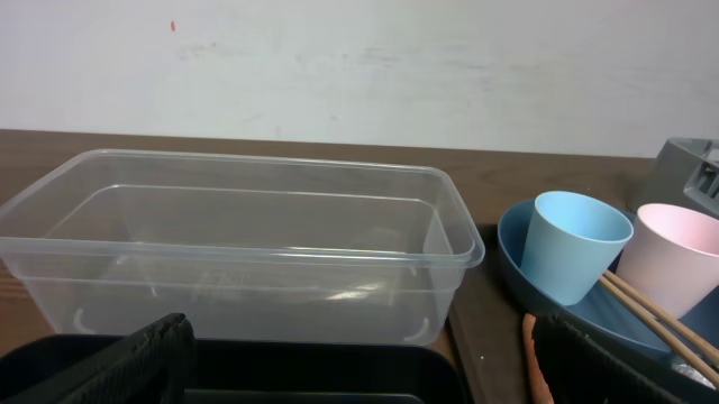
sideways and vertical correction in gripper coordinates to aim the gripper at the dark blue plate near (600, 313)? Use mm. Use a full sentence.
The sideways and vertical offset from the gripper's axis to the dark blue plate near (600, 313) is 212 mm right and 158 mm down.
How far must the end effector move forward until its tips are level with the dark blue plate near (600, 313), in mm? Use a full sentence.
In the pointing direction, the distance still to close between the jaws and the dark blue plate near (600, 313) is 175 mm.
